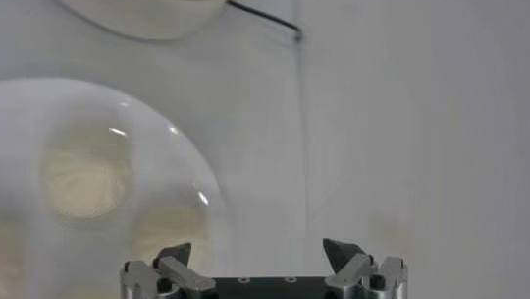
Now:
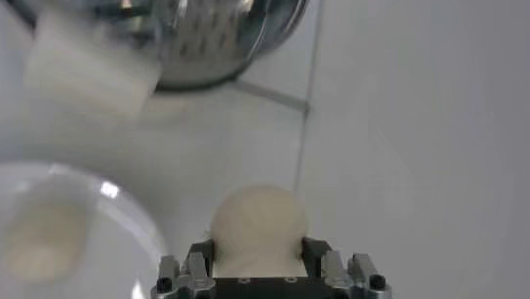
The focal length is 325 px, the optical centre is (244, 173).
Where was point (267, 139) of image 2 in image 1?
[271, 64]
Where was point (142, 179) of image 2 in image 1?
[168, 105]
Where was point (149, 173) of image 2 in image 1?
[174, 99]
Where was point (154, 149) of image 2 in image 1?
[173, 73]
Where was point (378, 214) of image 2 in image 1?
[371, 135]
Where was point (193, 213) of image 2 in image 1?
[223, 141]
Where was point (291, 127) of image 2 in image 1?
[288, 53]
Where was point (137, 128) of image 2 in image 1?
[152, 49]
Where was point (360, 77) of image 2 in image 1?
[337, 5]
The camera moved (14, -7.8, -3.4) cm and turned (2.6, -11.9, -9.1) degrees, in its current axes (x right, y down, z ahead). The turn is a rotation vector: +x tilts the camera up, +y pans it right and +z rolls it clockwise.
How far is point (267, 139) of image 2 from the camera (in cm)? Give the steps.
Match in image 1: (271, 64)
Lens distortion: small
Corrected for the turn = (271, 64) rotated by (-2.6, 11.9, 9.1) degrees = (357, 87)
Parallax in x = 357 - 267 = 90 px
Pixels from centre = 357 - 244 = 113 px
Depth = (focal length * move right - pixels from centre * move ahead) / parallax = (325 * 14 - 113 * (-3.4)) / 90 = (4550 - (-384.2)) / 90 = 4934.2 / 90 = 54.8 cm
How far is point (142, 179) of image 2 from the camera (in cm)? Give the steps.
Match in image 1: (168, 105)
Lens distortion: small
Corrected for the turn = (168, 105) rotated by (-2.6, 11.9, 9.1) degrees = (247, 116)
Parallax in x = 247 - 142 = 105 px
Pixels from centre = 247 - 244 = 3 px
Depth = (focal length * move right - pixels from centre * move ahead) / parallax = (325 * 14 - 3 * (-3.4)) / 105 = (4550 - (-10.2)) / 105 = 4560.2 / 105 = 43.4 cm
